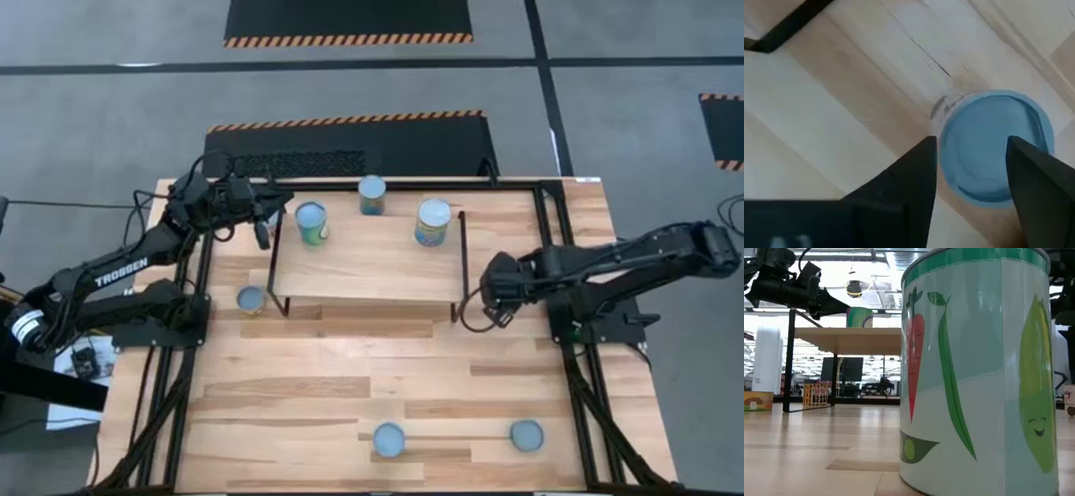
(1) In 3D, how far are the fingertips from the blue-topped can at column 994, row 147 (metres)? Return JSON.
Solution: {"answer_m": 0.037}
